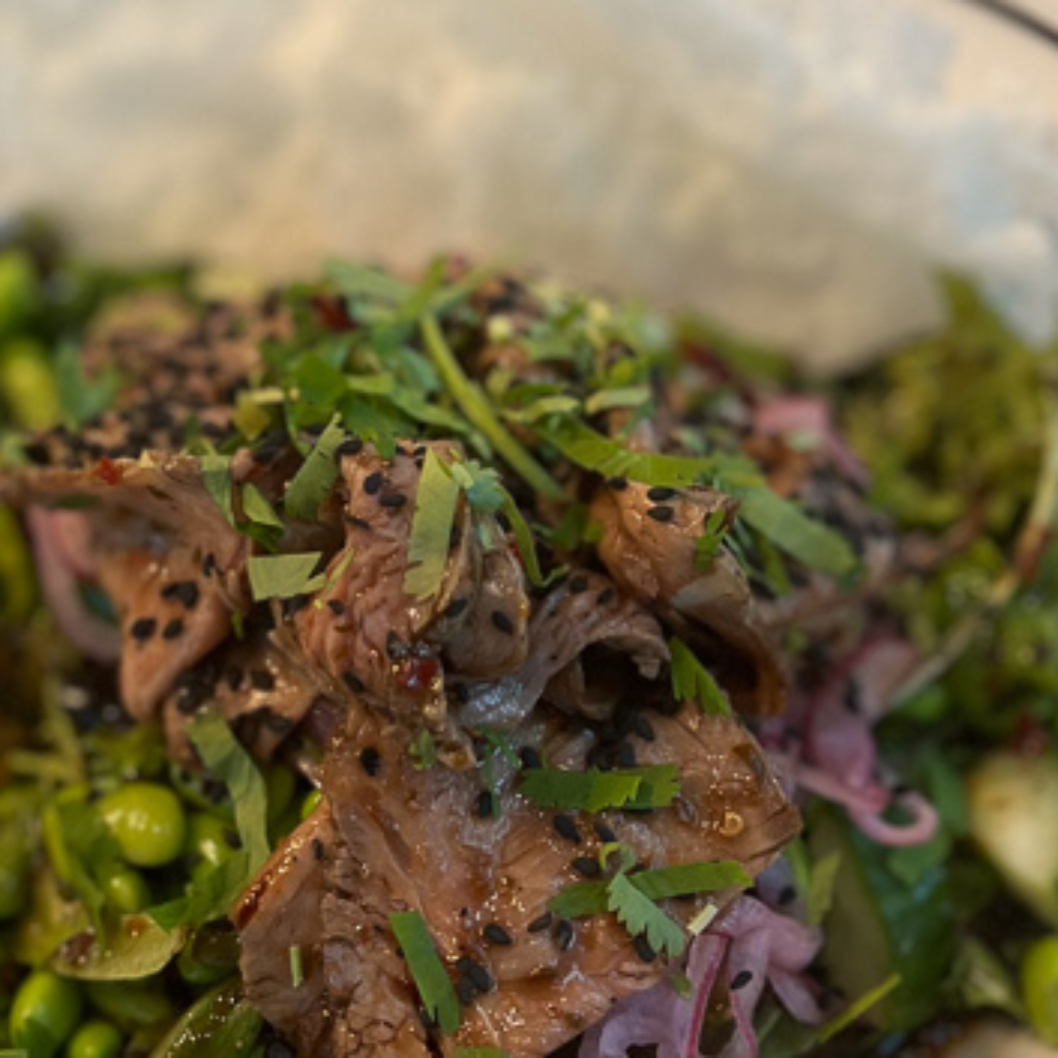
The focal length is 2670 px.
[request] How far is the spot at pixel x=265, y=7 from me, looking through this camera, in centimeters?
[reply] Approx. 46.4 centimeters
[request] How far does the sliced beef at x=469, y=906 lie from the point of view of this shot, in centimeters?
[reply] Approx. 33.3 centimeters
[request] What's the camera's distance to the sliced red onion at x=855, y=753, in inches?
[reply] Approx. 14.7 inches
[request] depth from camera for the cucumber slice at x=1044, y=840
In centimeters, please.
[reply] Approx. 36.4 centimeters
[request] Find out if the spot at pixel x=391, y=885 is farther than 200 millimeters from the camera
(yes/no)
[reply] Yes
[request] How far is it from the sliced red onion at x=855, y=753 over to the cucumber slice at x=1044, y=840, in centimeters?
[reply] Approx. 2.8 centimeters
